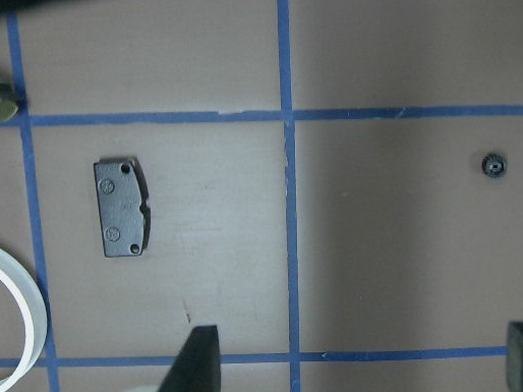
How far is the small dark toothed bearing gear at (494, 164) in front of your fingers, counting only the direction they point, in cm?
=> 28.4cm forward.
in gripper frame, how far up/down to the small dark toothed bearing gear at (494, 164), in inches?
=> Move 1.0in up.
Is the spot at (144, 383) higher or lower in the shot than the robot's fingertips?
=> In the shot, the spot at (144, 383) appears lower than the robot's fingertips.
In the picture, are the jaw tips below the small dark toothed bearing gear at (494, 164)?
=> Yes.
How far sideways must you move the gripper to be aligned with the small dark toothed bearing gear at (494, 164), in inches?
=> About 5.7in to the right, I think.
